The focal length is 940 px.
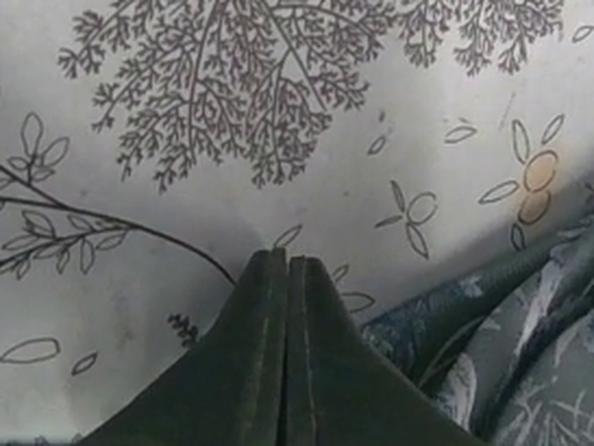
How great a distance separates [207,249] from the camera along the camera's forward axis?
145 millimetres

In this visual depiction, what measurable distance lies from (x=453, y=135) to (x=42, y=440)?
0.09 meters

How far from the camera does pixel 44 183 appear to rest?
0.12 m

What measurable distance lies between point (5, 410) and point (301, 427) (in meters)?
0.07

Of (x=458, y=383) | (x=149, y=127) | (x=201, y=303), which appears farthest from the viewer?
(x=458, y=383)

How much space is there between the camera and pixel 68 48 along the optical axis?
0.383 ft

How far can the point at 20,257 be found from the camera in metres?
0.13

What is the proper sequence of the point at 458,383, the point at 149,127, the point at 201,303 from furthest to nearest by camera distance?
the point at 458,383 > the point at 201,303 > the point at 149,127

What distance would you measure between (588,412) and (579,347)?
13 millimetres

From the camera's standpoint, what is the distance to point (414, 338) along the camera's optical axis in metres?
0.18

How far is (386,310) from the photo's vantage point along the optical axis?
0.18 m

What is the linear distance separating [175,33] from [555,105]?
3.41 inches

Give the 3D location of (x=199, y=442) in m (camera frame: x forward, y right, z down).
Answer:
(0.077, -0.008, 0.018)

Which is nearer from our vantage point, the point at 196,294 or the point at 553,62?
the point at 196,294

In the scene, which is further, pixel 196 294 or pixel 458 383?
pixel 458 383

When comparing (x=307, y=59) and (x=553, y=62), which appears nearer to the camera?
(x=307, y=59)

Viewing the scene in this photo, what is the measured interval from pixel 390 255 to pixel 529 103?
0.129 ft

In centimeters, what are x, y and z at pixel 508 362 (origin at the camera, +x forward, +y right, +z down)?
(17.4, 3.9, 2.5)

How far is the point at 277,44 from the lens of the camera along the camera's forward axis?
0.14 meters

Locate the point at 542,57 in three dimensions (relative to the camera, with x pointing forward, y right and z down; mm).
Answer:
(171, 46, -31)

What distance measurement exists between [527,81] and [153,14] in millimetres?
80

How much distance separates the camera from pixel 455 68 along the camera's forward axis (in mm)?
159

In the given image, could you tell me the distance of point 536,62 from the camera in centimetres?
17.1
